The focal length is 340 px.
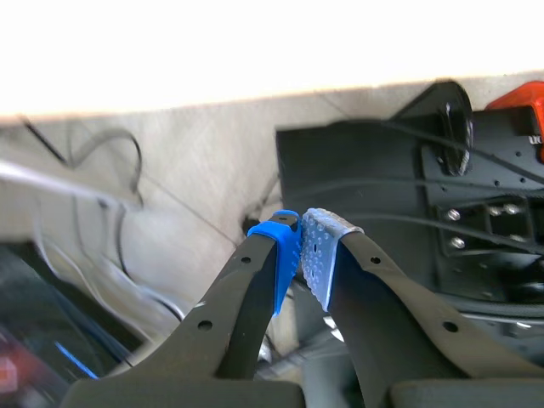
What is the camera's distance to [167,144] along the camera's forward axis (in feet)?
2.985

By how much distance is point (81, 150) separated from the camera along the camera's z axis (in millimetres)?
908

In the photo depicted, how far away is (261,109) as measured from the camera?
923 mm

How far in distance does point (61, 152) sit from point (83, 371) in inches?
22.44

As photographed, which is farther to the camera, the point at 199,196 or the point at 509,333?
the point at 199,196

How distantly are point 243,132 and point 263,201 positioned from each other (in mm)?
200

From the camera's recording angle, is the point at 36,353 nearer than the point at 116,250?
Yes

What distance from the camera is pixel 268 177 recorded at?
907mm

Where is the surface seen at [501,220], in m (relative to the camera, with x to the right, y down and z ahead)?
(0.242, 0.010, 0.352)

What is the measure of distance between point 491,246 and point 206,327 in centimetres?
38.6

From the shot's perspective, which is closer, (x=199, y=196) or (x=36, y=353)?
(x=36, y=353)

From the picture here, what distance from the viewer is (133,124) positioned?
36.00 inches

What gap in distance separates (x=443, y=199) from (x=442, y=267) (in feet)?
0.252

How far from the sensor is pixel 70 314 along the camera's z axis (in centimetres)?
78.7

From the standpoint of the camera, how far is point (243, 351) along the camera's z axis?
0.240 ft

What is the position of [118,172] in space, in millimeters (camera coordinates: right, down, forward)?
(-423, -106, 903)

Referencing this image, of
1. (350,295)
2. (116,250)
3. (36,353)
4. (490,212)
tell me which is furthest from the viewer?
(116,250)

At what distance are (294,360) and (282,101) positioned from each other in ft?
2.409

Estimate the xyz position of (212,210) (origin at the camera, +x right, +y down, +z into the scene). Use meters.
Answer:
(-0.165, -0.002, 0.897)

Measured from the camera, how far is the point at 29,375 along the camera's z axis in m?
0.640

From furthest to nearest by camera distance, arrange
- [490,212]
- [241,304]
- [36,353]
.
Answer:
[36,353], [490,212], [241,304]

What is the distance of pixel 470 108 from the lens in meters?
0.358

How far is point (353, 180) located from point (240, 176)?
55.9cm
